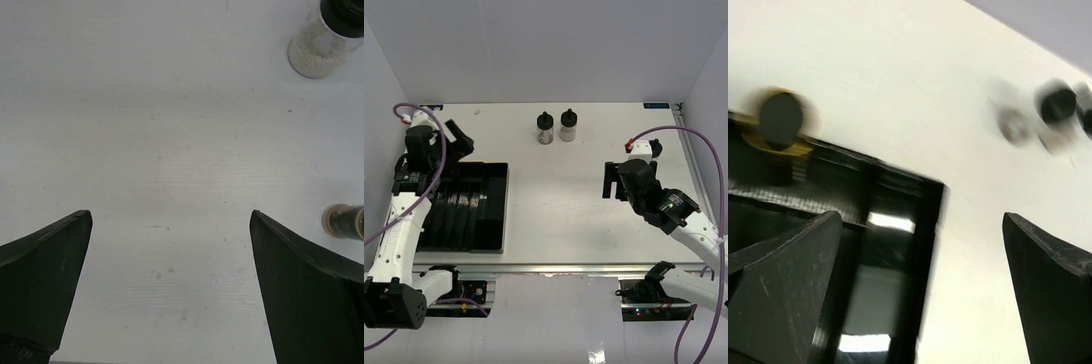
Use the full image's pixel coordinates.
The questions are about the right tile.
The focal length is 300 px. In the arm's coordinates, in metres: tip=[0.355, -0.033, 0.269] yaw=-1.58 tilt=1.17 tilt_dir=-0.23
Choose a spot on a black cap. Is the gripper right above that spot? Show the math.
Black cap: at (781, 121)
Where the gripper would land: (836, 239)
Error right in the image ~ -0.070 m
Error up in the image ~ 0.069 m
Image right, in the arm's axes = (cos(yaw), sin(yaw)) = (cos(-1.58), sin(-1.58)) = (-0.009, -1.000)
Image up, in the arm's axes = (-sin(yaw), cos(yaw)) = (1.000, -0.009)
Move = error right * image right + error up * image up = -0.070 * (-0.009, -1.000) + 0.069 * (1.000, -0.009) = (0.070, 0.069) m
New position = tip + move = (0.355, -0.033) + (0.070, 0.069) = (0.425, 0.036) m
Distance to move = sqrt(0.070**2 + 0.069**2) = 0.098 m
Lined up (within 0.02 m)? 0.098 >= 0.02, so no
